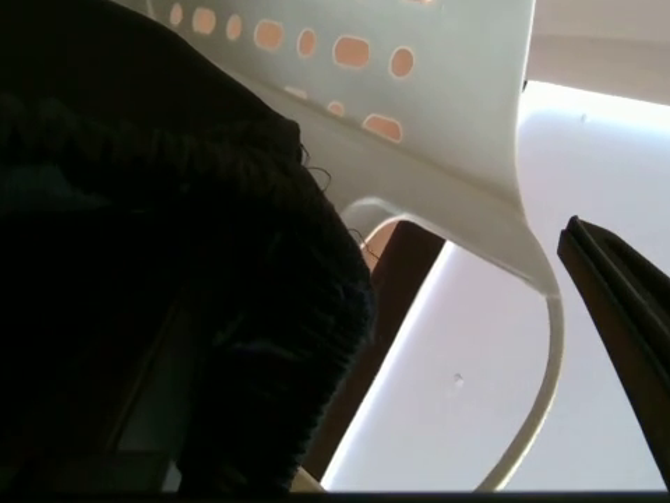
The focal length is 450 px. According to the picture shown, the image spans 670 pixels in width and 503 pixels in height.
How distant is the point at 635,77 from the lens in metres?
0.59

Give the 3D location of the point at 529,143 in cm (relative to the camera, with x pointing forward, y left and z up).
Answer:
(69.4, -30.3, 16.8)

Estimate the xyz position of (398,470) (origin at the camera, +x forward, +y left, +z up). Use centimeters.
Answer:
(67.3, -9.5, -32.5)

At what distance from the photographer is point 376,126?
271 millimetres

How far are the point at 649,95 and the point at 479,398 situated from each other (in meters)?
0.48

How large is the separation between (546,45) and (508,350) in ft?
1.45

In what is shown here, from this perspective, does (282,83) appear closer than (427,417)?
Yes

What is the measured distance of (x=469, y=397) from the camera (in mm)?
634

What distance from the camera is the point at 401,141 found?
26.1cm

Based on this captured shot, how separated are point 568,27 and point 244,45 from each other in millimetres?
478

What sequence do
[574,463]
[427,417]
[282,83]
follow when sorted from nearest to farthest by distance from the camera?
[282,83]
[574,463]
[427,417]

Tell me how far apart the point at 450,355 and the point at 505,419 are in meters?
0.12

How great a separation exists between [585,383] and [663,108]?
386 millimetres

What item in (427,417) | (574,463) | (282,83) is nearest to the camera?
(282,83)

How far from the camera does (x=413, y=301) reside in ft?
2.41

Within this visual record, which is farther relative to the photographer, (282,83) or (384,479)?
(384,479)

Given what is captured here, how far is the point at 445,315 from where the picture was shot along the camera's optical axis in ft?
2.28

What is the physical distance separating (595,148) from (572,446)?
1.324ft

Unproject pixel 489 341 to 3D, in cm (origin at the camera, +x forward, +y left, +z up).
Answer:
(64.0, -22.1, -12.9)

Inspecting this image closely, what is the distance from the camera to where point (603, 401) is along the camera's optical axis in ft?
1.75

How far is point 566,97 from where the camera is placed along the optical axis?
68.1cm

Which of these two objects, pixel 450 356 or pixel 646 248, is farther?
pixel 450 356

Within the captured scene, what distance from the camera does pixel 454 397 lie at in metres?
0.65
